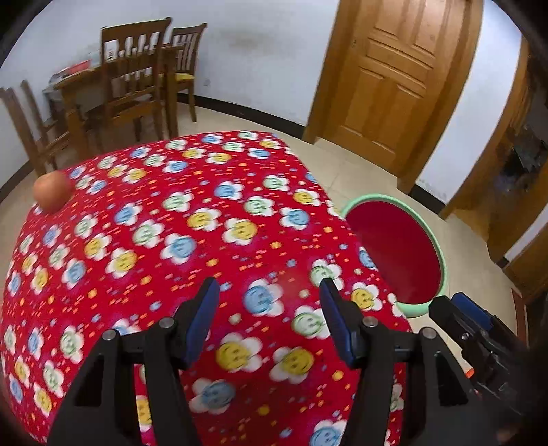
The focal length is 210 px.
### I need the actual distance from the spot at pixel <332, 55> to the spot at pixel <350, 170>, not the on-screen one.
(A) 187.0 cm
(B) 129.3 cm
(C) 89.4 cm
C

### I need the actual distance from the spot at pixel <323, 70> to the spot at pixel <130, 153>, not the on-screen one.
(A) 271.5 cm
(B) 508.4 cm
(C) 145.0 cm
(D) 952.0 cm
C

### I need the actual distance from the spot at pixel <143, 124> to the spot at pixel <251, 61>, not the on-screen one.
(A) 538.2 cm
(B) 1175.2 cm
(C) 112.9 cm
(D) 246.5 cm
C

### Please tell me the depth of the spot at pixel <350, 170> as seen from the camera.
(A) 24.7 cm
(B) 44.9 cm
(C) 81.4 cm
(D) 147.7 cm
D

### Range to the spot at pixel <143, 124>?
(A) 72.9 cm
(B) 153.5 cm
B

